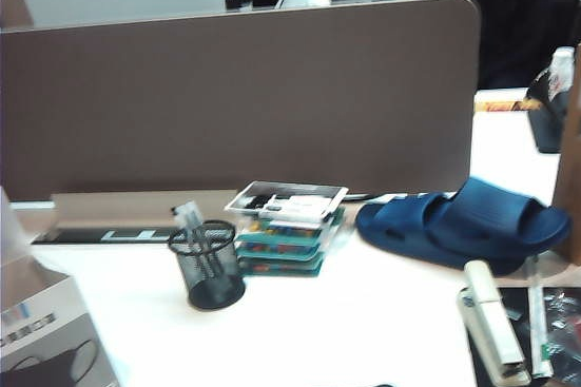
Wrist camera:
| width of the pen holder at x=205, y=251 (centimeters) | 7.3 |
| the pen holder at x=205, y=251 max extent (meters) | 0.115 |
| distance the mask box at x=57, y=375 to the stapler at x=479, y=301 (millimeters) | 453 |
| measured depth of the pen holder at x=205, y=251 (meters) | 0.622 |
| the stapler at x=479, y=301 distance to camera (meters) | 0.555 |
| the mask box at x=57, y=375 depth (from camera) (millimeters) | 479 |
